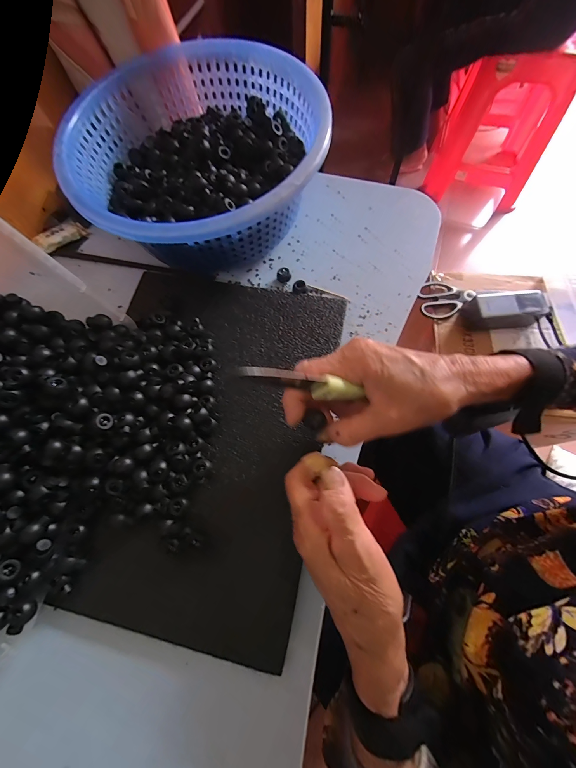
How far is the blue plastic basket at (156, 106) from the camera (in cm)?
33.8
